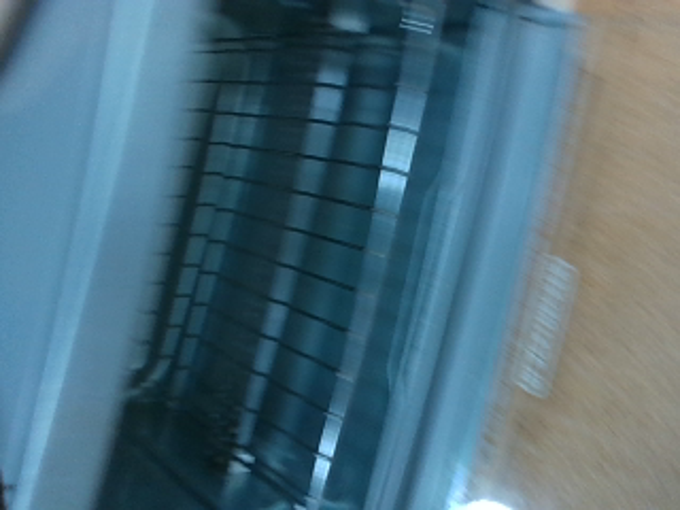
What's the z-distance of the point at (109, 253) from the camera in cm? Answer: 21.8 centimetres
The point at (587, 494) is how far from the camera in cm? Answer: 33.2 centimetres
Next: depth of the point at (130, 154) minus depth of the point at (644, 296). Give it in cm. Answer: -11.4 centimetres
